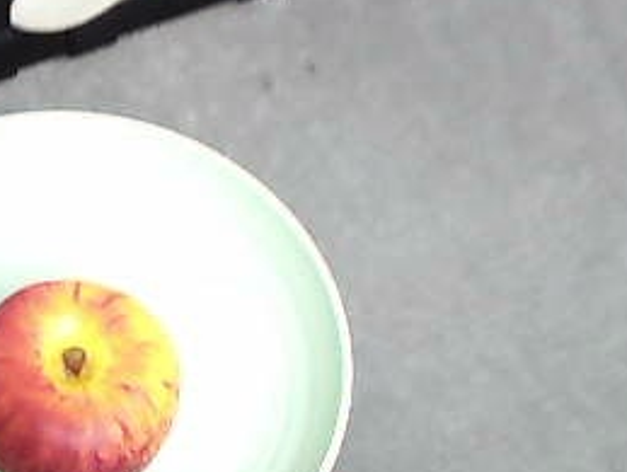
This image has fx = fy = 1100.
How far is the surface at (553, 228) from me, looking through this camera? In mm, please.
502

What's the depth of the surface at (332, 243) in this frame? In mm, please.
468

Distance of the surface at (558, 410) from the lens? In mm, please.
452

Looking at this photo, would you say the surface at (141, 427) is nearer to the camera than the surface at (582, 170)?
Yes.

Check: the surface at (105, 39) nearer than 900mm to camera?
Yes.

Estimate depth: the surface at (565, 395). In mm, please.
456

